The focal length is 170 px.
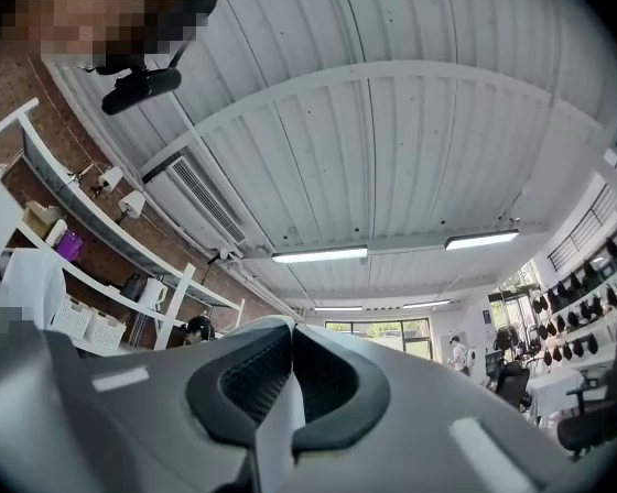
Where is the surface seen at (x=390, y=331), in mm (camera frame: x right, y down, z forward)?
(2852, 2911, 5079)

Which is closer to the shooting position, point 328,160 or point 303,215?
point 328,160

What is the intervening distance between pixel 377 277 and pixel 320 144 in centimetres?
281.5

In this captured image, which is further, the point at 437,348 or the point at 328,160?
the point at 437,348

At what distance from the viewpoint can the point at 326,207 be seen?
192.6cm

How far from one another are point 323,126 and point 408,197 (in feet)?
3.909

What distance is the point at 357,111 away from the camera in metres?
1.087

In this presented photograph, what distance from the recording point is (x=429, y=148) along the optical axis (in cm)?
122.0

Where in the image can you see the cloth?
(275, 428)

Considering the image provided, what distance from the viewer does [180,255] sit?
6.307ft

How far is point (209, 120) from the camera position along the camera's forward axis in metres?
0.978

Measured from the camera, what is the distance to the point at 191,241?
197.8 centimetres

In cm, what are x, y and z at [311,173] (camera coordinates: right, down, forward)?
(3.3, -73.0, 158.1)

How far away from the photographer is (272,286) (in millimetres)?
4238

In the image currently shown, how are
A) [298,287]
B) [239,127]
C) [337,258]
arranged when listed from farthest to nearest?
1. [298,287]
2. [337,258]
3. [239,127]

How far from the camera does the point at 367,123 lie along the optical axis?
1154mm

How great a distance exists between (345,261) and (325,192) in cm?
147.5

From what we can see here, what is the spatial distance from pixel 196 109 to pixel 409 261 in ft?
11.650
